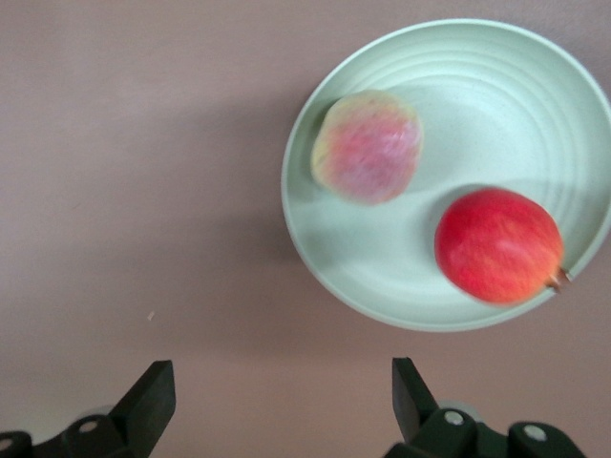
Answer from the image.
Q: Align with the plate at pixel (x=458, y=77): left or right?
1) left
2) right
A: 2
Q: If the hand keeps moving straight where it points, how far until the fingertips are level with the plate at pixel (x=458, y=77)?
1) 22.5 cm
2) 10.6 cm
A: 2
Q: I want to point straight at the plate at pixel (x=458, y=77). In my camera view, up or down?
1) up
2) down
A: 1
